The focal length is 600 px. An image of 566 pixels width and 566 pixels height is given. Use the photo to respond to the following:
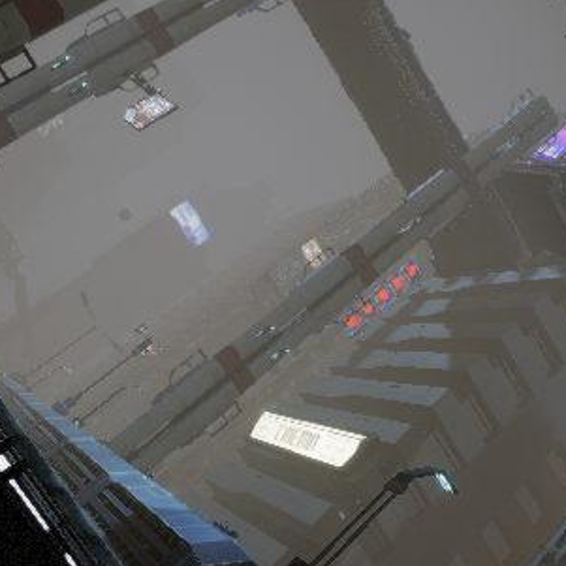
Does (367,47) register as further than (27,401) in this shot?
Yes

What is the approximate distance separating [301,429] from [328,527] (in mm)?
7517

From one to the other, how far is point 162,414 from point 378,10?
26630 mm

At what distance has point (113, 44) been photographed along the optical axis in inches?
1054

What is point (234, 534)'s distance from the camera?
13575 millimetres

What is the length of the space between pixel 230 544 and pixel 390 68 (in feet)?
107

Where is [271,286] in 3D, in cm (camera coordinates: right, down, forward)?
(-179, 43, 6521)

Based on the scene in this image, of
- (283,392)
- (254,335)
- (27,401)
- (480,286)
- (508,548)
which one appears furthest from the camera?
(283,392)

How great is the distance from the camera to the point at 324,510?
29.7m

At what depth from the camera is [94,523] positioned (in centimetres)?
1363

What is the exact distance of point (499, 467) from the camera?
116 ft

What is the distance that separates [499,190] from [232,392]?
21.3 m

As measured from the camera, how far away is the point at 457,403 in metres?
34.3

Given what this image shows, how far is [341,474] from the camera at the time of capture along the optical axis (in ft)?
103

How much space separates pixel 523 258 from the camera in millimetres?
40375

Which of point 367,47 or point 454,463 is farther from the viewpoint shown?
point 367,47

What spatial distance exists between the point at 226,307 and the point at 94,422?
2165 cm

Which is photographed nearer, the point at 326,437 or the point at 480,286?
the point at 326,437

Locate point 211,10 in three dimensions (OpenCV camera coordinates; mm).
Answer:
(-3733, -13471, 29602)

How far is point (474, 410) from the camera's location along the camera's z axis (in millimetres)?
35476

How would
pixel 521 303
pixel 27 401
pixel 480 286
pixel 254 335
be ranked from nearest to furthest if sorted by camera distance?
1. pixel 254 335
2. pixel 27 401
3. pixel 521 303
4. pixel 480 286

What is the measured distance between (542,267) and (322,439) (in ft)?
58.7

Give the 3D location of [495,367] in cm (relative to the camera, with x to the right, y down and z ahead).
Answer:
(1109, 466, 3636)
